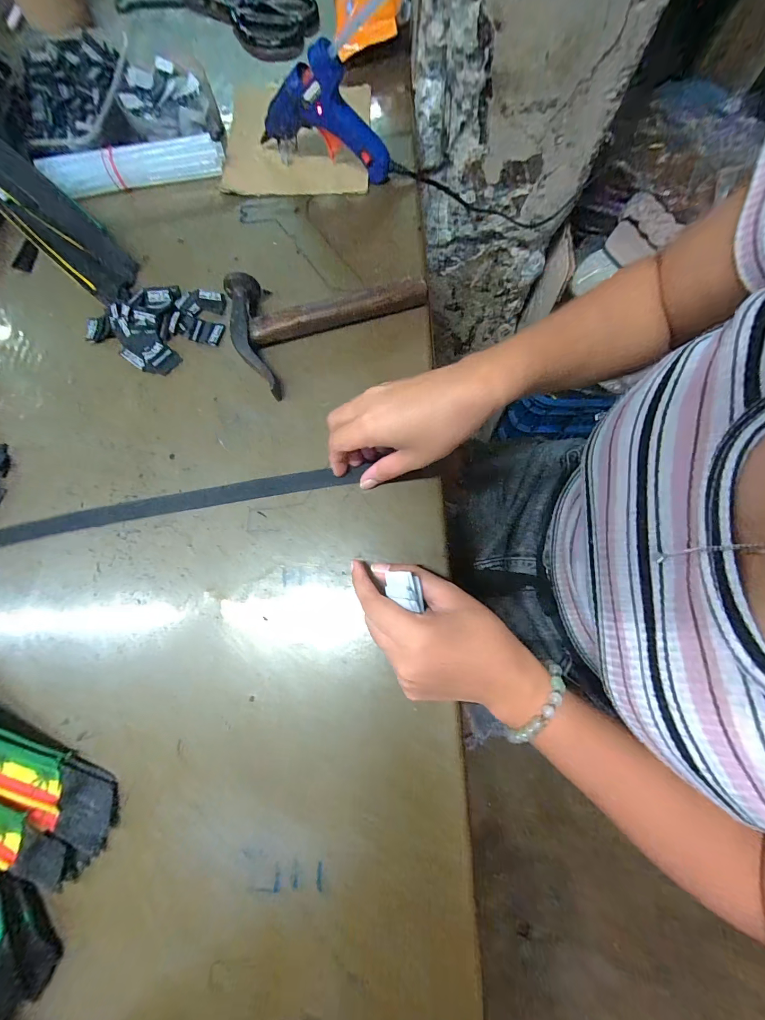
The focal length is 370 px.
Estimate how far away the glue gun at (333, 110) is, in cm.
35.9
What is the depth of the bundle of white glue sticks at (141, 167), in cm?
39.7
